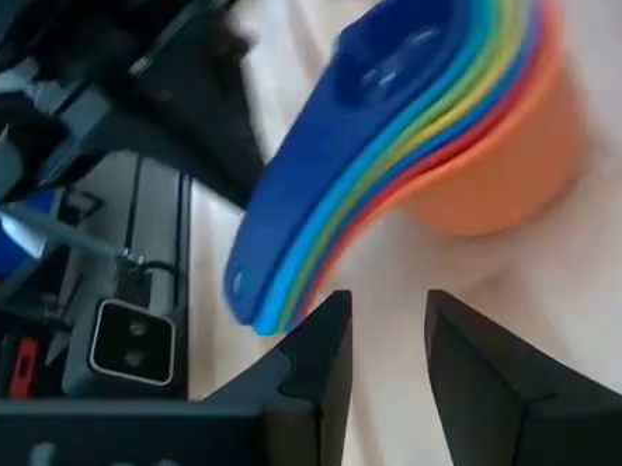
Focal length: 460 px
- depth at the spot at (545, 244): 15 centimetres
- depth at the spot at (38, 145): 21 centimetres
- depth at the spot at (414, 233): 19 centimetres
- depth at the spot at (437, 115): 12 centimetres
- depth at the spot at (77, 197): 333 centimetres
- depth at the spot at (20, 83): 19 centimetres
